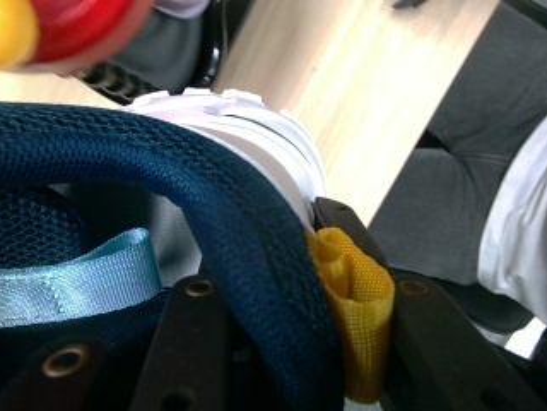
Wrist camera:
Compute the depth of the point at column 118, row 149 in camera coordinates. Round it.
0.07 meters
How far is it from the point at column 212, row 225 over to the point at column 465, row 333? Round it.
0.05 meters
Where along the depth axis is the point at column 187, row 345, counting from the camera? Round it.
0.06 meters
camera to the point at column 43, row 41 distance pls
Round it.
0.13 meters
